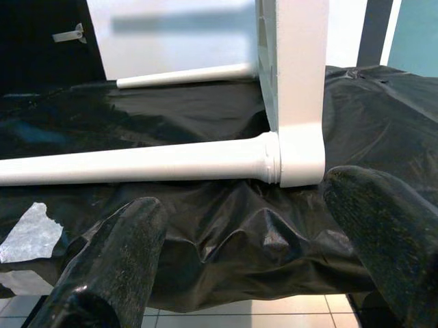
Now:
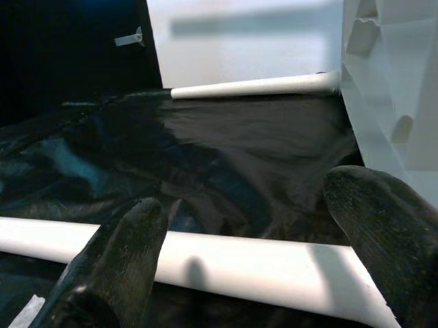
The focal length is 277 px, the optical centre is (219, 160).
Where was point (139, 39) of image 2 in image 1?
[80, 36]
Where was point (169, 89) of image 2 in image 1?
[114, 81]
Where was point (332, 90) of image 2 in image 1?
[253, 76]
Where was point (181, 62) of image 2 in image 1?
[124, 57]
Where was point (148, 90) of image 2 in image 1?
[94, 82]
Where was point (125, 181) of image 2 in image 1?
[89, 140]
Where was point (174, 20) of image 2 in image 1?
[115, 19]
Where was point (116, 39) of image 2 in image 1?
[54, 36]
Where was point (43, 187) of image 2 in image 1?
[15, 148]
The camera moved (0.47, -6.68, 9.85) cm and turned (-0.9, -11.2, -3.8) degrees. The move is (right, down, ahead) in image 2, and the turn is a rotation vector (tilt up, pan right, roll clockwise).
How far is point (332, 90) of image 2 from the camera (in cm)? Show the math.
Match in image 1: (253, 76)
Lens distortion: small
With the camera's turn undone = (253, 76) rotated by (0.9, 11.2, 3.8) degrees = (316, 72)
Shift in y = 72 - 90 = -18 px
Pixels from centre = 72 - 160 = -88 px
Depth = (focal length · move down - pixels from centre · move ahead) / shift = (277 · (-6.68) - (-88) · 9.85) / (-18) = (-1850.36 - (-866.8)) / (-18) = -983.56 / (-18) = 54.6 cm
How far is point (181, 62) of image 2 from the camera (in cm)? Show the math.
Match in image 1: (124, 57)
Lens distortion: small
With the camera's turn undone = (124, 57) rotated by (0.9, 11.2, 3.8) degrees = (188, 53)
Shift in y = 53 - 62 = -9 px, too small to triangulate
Estimated depth ≈ 75.7 cm
